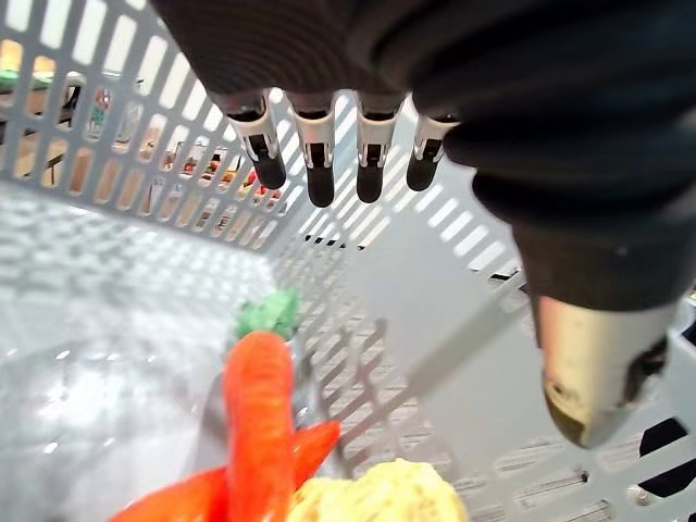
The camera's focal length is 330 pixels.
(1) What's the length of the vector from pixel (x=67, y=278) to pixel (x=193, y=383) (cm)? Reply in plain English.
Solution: Measured in 3D, the distance from pixel (x=67, y=278) to pixel (x=193, y=383) is 11.0 centimetres.
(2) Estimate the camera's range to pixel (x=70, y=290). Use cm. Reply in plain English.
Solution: From where the picture was taken, pixel (x=70, y=290) is about 21.9 centimetres away.
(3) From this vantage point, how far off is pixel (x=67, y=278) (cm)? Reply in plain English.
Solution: In this image, the depth of pixel (x=67, y=278) is roughly 22.3 centimetres.
